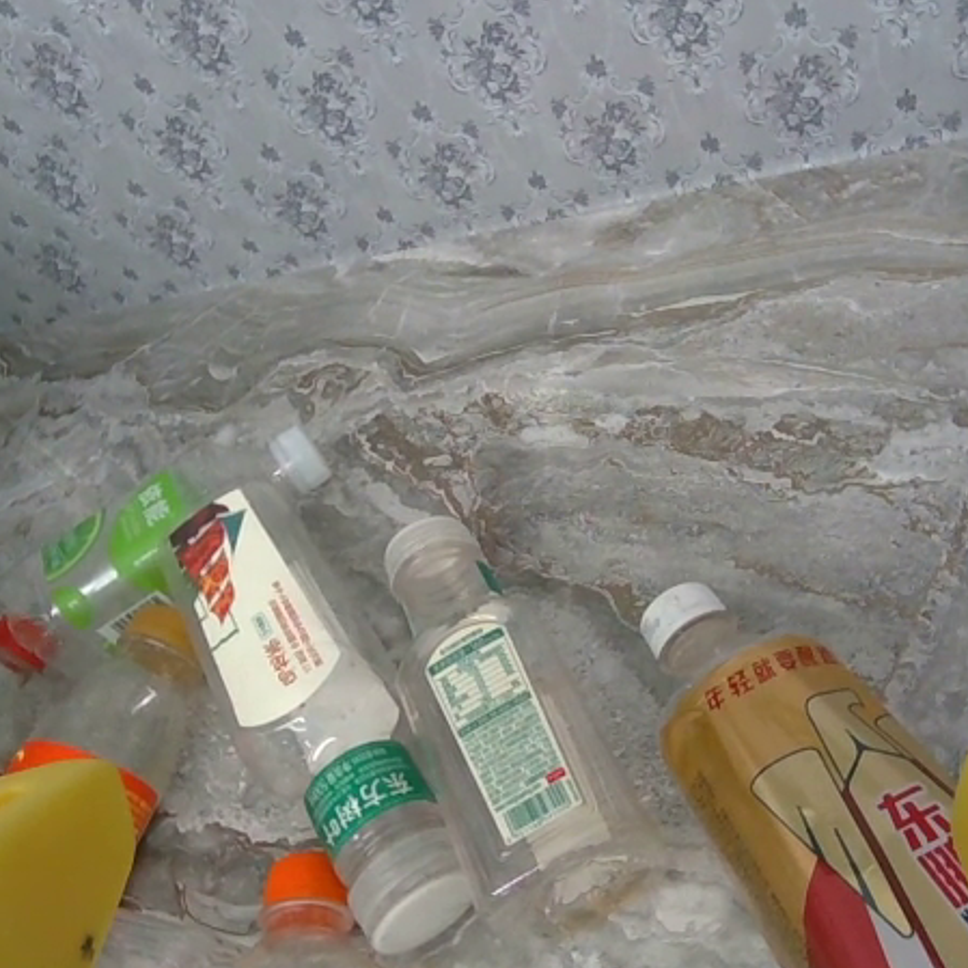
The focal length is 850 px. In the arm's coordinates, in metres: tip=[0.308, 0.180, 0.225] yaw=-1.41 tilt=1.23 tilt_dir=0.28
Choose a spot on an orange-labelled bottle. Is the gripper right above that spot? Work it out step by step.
Orange-labelled bottle: pixel (811, 798)
Where the gripper would land: below the picture
Offset right in the picture ≈ 0.027 m
Offset up in the picture ≈ 0.051 m
Picture right, in the arm's axes = (cos(yaw), sin(yaw)) = (cos(-1.41), sin(-1.41)) = (0.160, -0.987)
Picture up, in the arm's axes = (-sin(yaw), cos(yaw)) = (0.987, 0.160)
Move = offset right × picture right + offset up × picture up = 0.027 × (0.160, -0.987) + 0.051 × (0.987, 0.160) = (0.055, -0.018) m
Goal = tip + move = (0.308, 0.180) + (0.055, -0.018) = (0.363, 0.162) m
Distance to move = √(0.055² + (-0.018)²) = 0.058 m
Lined up (within 0.02 m)? 0.058 ≥ 0.02, so no
